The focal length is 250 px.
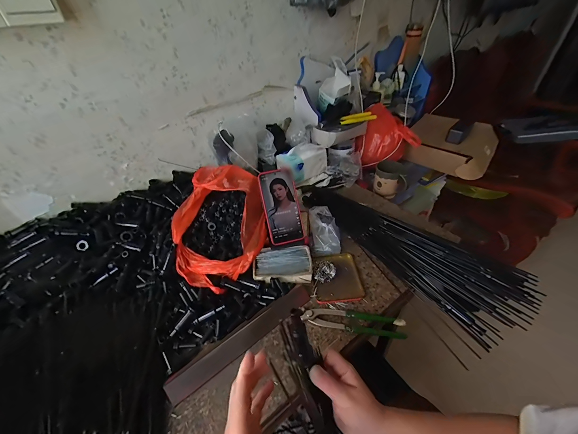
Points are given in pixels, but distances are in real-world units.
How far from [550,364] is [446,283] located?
10.07 inches

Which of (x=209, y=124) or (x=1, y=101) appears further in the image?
(x=209, y=124)

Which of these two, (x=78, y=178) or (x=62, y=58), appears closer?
(x=62, y=58)

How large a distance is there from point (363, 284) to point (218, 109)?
644mm

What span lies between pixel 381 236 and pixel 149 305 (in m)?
0.530

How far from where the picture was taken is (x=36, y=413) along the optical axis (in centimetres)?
35.6

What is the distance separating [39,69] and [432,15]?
4.315 feet

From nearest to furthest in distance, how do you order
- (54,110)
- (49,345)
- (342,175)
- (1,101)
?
(49,345), (1,101), (54,110), (342,175)

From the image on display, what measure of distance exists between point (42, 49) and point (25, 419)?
0.638 metres

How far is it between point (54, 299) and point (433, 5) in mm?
1517

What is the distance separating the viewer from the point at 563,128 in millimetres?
1263

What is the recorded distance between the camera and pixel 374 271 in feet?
1.870

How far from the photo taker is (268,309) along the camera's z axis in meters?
0.496

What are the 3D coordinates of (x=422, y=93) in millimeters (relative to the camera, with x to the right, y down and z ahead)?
(685, -635, 1292)

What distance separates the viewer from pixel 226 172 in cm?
58.9

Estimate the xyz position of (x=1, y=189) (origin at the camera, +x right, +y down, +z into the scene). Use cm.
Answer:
(-63.7, -6.0, 55.6)

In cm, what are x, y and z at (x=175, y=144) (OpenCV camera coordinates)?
(-33.5, -21.5, 74.4)

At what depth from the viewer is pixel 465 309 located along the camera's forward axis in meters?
0.476

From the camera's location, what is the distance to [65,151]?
590 mm

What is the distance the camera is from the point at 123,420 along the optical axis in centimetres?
36.4

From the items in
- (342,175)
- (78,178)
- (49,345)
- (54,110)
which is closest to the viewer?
(49,345)

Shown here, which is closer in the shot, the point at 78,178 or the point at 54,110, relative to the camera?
the point at 54,110

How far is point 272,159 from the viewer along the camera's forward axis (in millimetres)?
810
